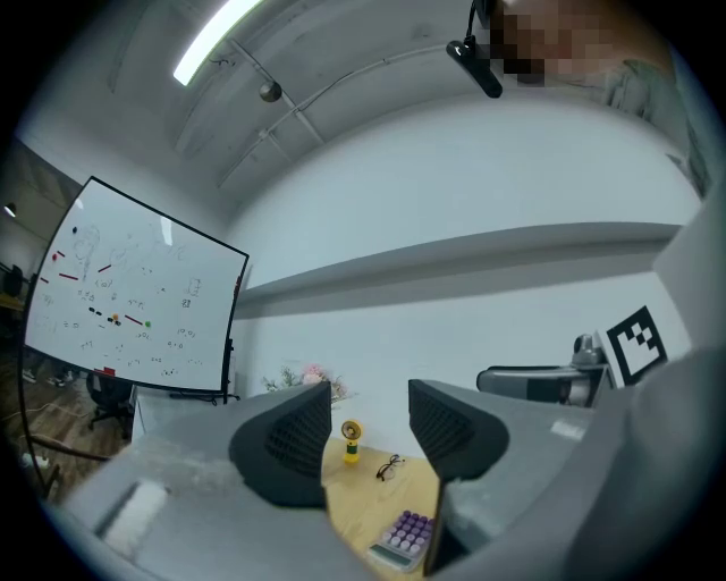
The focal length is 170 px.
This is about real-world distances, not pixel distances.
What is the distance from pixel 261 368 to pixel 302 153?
2032mm

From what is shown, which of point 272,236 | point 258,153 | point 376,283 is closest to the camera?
point 376,283

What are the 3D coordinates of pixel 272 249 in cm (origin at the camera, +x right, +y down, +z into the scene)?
(-58.8, -28.1, 97.6)

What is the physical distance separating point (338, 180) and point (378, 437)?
4.268 ft

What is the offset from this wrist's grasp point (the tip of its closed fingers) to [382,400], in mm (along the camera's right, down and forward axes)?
(53, 342, 463)

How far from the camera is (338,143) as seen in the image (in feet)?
3.88

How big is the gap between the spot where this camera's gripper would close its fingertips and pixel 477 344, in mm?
539

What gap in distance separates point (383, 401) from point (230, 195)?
3.00 m

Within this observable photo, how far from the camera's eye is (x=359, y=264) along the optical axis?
678mm

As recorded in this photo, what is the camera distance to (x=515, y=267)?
0.50 meters

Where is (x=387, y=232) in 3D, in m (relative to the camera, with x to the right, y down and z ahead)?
(0.078, -0.231, 0.613)

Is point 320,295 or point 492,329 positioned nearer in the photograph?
point 492,329

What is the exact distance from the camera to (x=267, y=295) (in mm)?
1066

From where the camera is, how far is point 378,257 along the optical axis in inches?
24.45

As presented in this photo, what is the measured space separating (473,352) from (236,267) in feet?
4.29

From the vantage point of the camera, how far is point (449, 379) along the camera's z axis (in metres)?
0.50

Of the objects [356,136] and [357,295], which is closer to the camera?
[357,295]

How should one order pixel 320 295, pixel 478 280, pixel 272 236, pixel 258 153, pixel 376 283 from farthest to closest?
pixel 258 153 > pixel 272 236 > pixel 320 295 > pixel 376 283 > pixel 478 280

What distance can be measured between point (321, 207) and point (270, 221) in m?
0.56

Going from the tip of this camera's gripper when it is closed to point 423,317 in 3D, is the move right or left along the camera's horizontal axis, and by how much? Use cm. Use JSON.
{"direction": "right", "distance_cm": 20.2}

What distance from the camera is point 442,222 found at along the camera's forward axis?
52.3 cm

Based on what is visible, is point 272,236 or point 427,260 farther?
point 272,236

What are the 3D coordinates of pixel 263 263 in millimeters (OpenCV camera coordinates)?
(-645, -188, 970)

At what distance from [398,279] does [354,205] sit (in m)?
0.41

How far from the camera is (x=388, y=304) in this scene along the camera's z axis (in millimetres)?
686

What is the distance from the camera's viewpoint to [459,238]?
1.621 feet

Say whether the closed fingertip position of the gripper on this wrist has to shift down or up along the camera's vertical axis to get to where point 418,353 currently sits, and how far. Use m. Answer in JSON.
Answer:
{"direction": "down", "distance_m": 0.160}
